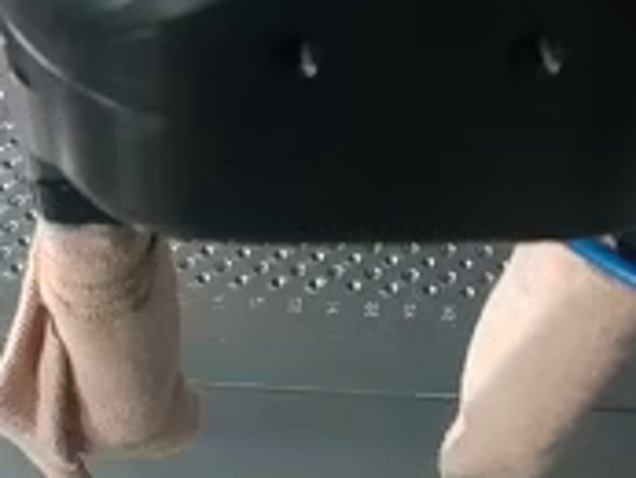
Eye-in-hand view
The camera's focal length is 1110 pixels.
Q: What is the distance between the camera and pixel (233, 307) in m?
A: approx. 0.577 m
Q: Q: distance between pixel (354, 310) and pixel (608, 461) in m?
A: approx. 0.146 m
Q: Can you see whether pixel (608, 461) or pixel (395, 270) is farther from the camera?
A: pixel (395, 270)
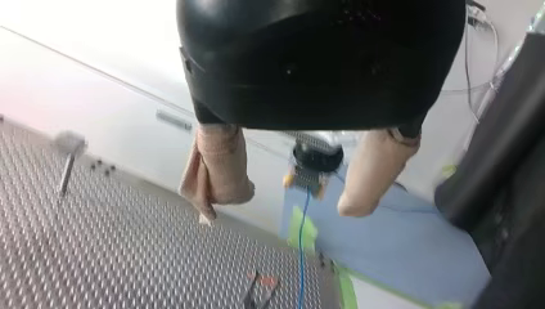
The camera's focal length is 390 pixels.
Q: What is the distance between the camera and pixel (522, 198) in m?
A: approx. 1.149 m
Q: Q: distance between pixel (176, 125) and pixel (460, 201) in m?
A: approx. 0.960 m
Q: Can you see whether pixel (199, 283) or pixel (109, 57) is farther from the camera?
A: pixel (109, 57)
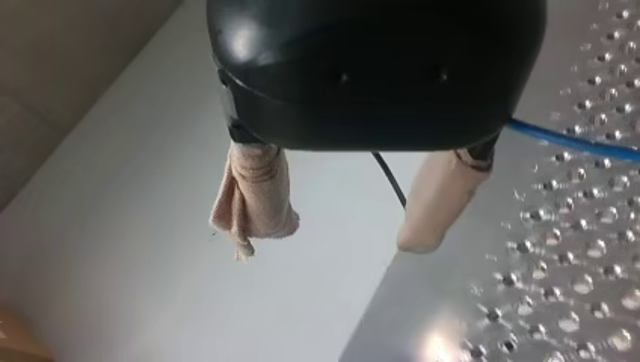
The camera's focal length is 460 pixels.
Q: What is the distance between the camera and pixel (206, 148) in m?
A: approx. 1.588 m
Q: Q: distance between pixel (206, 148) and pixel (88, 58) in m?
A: approx. 0.905 m
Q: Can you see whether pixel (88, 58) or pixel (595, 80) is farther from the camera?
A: pixel (88, 58)
